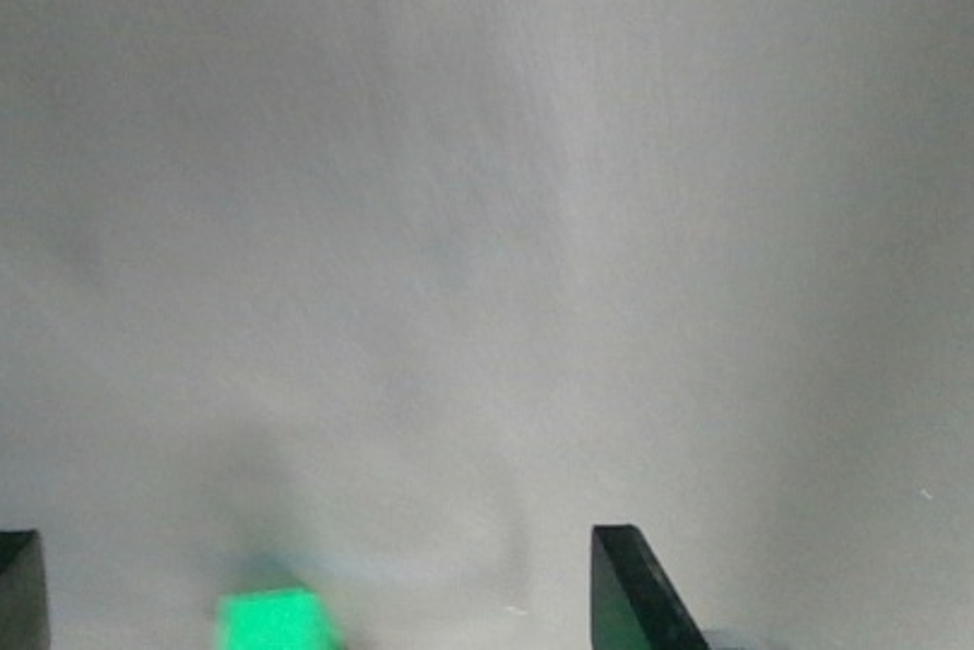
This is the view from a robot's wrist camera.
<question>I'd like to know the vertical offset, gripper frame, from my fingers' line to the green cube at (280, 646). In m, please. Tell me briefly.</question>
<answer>Estimate: 0.104 m down.</answer>
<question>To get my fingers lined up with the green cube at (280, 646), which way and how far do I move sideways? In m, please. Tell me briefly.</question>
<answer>Best guess: 0.027 m left.</answer>
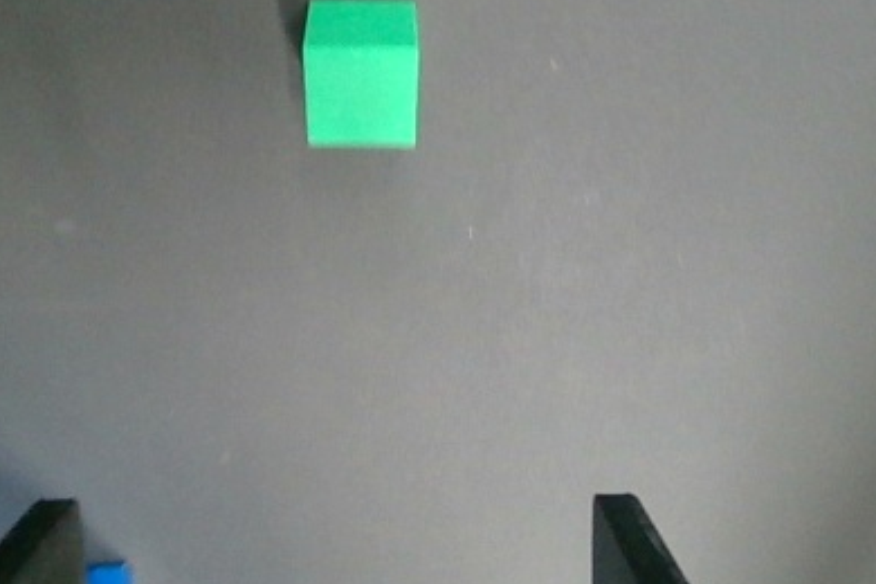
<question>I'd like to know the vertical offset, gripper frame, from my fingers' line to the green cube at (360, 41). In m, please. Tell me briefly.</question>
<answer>Estimate: 0.109 m up.</answer>
